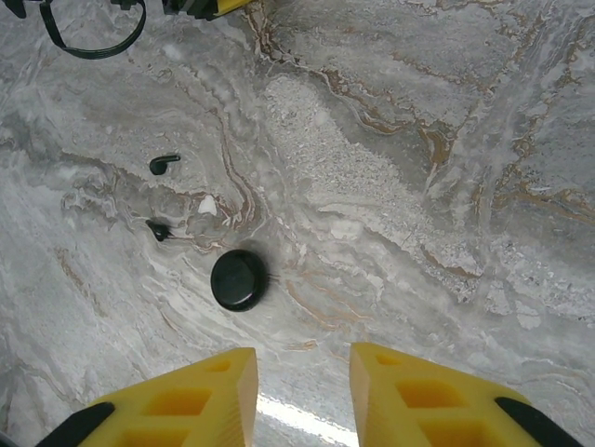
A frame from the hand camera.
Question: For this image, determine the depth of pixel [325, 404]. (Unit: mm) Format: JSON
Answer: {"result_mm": 256}

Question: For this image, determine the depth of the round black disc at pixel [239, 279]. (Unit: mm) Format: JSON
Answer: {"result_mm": 278}

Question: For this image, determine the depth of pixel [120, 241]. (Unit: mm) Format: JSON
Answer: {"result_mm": 373}

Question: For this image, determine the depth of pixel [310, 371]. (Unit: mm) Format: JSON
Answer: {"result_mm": 264}

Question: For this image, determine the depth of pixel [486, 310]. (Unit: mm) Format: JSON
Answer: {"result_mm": 220}

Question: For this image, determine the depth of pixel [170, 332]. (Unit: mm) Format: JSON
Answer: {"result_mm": 327}

